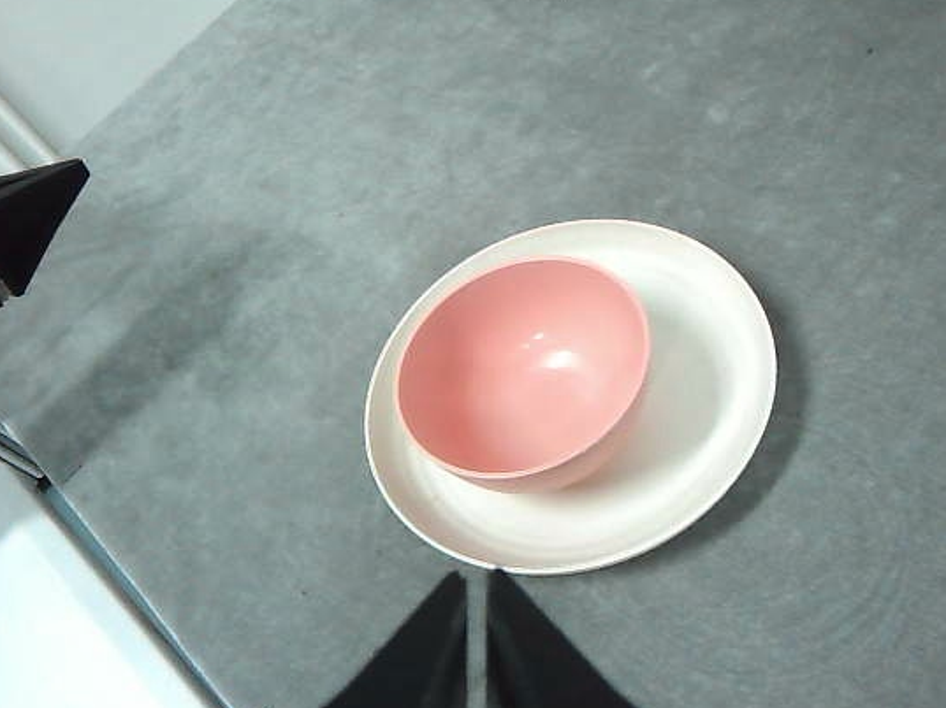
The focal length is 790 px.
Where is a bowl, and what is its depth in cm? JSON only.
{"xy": [523, 369], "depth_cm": 40.8}
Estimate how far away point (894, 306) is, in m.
0.37
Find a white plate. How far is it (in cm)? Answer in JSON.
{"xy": [711, 378], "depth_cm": 37.5}
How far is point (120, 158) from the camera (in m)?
0.68
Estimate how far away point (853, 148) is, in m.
0.43
